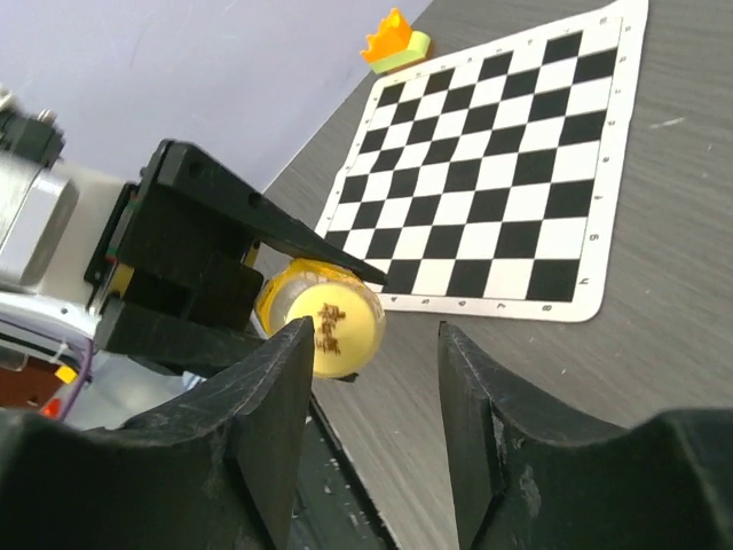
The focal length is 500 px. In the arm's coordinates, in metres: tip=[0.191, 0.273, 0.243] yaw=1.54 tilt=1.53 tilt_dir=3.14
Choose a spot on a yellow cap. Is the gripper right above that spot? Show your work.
Yellow cap: at (348, 327)
Spot straight below the gripper: (594, 486)
Offset right in the image ≈ -0.011 m
Offset up in the image ≈ 0.007 m
Image right, in the arm's axes = (cos(yaw), sin(yaw)) = (cos(1.54), sin(1.54)) = (0.031, 1.000)
Image up, in the arm's axes = (-sin(yaw), cos(yaw)) = (-1.000, 0.031)
Move = offset right · image right + offset up · image up = -0.011 · (0.031, 1.000) + 0.007 · (-1.000, 0.031) = (-0.007, -0.011) m
Target = tip + move = (0.191, 0.273) + (-0.007, -0.011) = (0.184, 0.262) m
Distance to move = √((-0.007)² + (-0.011)²) = 0.013 m
Lined up (within 0.02 m)? 0.013 < 0.02, so yes
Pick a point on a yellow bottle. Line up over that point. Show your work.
Yellow bottle: at (314, 291)
Spot straight below the gripper: (594, 486)
Offset right in the image ≈ -0.017 m
Offset up in the image ≈ 0.016 m
Image right, in the arm's axes = (cos(yaw), sin(yaw)) = (cos(1.54), sin(1.54)) = (0.031, 1.000)
Image up, in the arm's axes = (-sin(yaw), cos(yaw)) = (-1.000, 0.031)
Move = offset right · image right + offset up · image up = -0.017 · (0.031, 1.000) + 0.016 · (-1.000, 0.031) = (-0.017, -0.017) m
Target = tip + move = (0.191, 0.273) + (-0.017, -0.017) = (0.174, 0.256) m
Distance to move = √((-0.017)² + (-0.017)²) = 0.024 m
Lined up before moving (within 0.02 m)? 0.024 ≥ 0.02, so no
